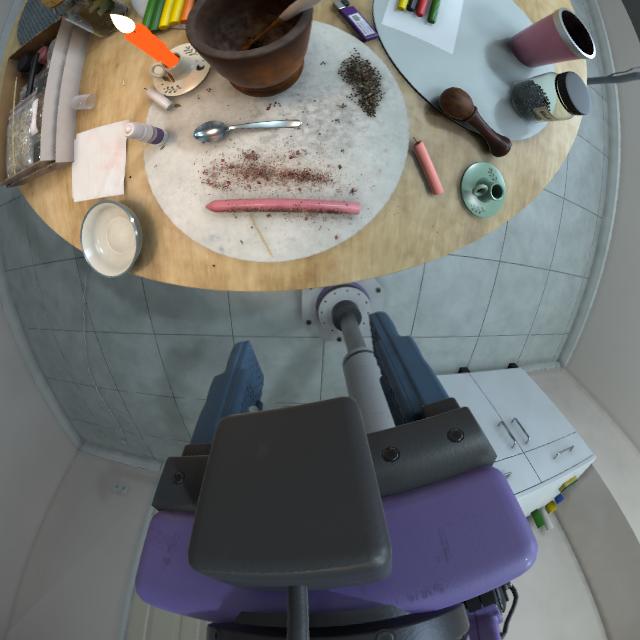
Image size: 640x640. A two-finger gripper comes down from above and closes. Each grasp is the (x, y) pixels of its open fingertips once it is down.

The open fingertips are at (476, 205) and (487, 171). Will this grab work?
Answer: Yes

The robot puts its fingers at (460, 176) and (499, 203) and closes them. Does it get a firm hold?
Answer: Yes

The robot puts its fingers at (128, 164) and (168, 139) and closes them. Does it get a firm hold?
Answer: No

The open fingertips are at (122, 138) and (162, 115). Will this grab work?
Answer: Yes

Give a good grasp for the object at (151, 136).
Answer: [[136, 150], [149, 115]]

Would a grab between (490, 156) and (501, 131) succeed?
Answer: No

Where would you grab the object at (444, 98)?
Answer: [[450, 83], [466, 136]]

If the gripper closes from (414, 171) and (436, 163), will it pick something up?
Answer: Yes

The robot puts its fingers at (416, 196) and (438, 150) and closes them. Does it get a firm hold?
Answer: Yes

